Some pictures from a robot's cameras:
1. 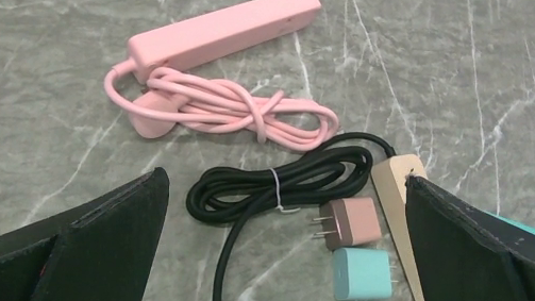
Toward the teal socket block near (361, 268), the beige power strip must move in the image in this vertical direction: down.
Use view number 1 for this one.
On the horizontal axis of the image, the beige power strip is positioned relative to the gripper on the right.
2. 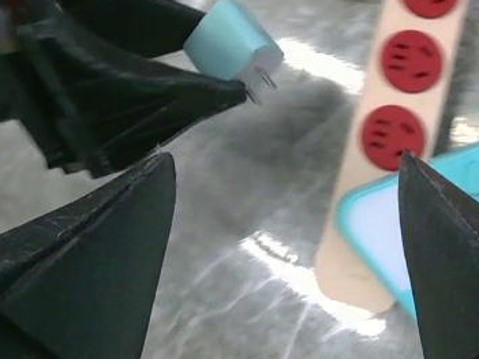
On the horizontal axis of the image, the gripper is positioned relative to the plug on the right.
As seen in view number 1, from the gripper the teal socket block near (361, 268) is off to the right.
